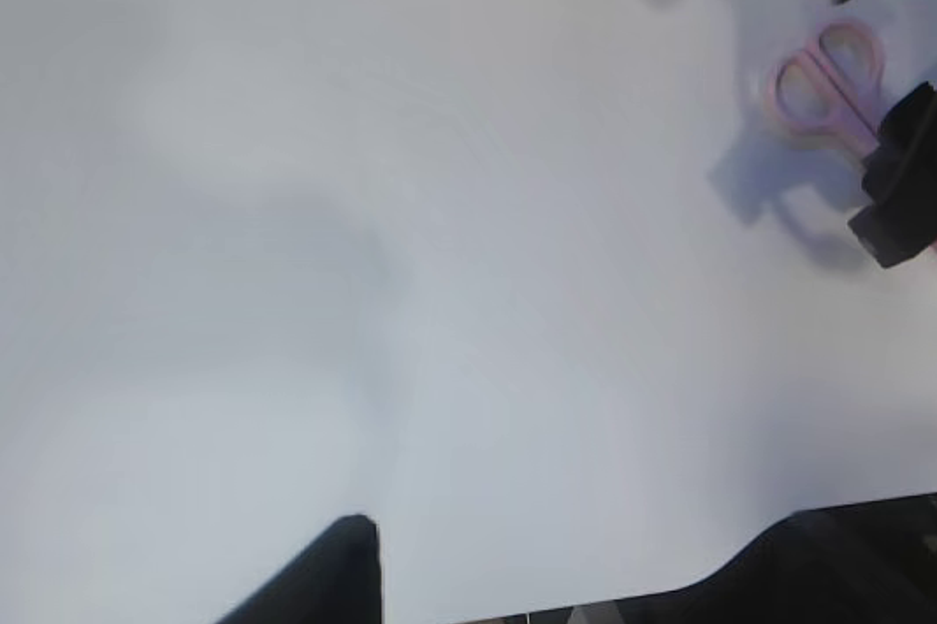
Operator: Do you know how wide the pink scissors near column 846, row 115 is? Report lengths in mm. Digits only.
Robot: 44
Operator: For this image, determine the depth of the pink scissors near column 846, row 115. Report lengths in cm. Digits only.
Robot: 36.0
